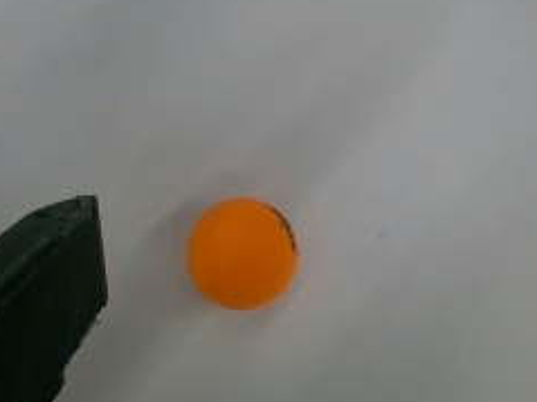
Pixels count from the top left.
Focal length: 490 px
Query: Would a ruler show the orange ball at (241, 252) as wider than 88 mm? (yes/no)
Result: no
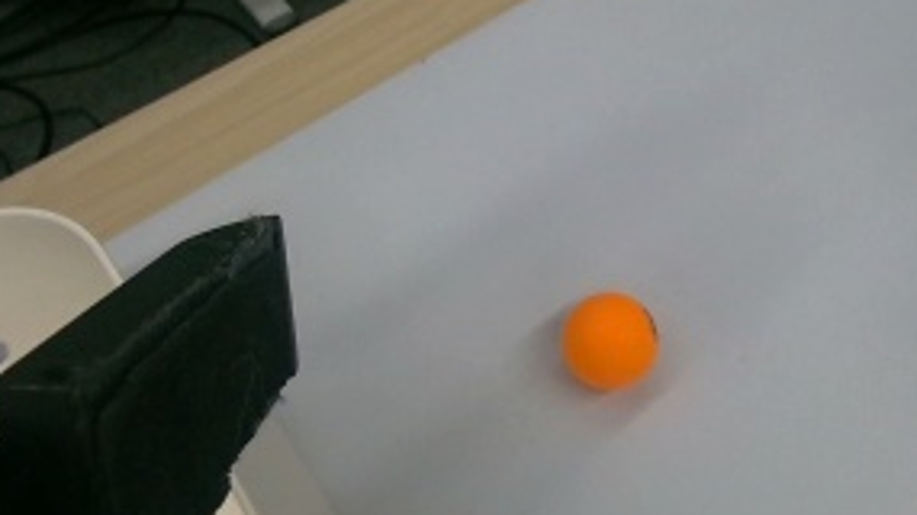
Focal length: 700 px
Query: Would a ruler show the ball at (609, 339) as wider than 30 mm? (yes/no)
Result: yes
